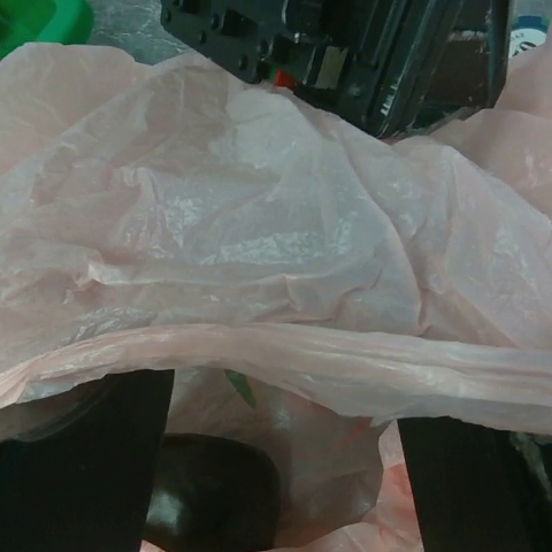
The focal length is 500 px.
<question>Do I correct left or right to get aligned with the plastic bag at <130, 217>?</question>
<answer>left</answer>
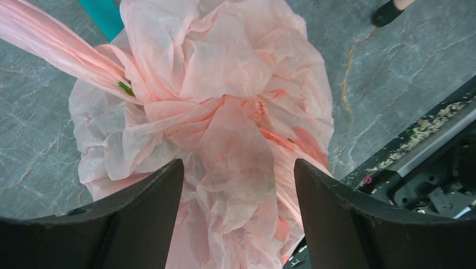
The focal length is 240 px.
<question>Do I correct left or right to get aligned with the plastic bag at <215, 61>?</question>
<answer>left</answer>
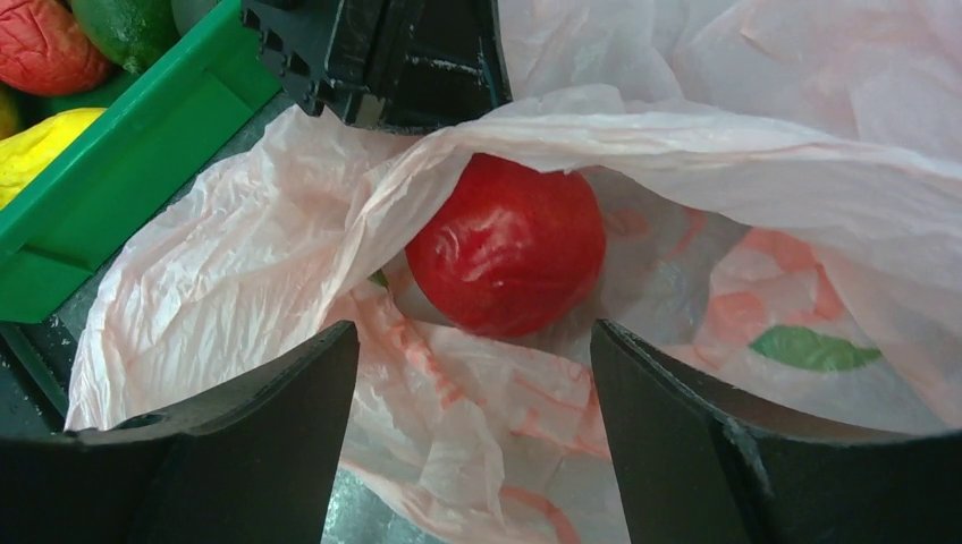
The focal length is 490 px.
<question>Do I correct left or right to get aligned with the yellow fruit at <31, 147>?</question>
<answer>left</answer>
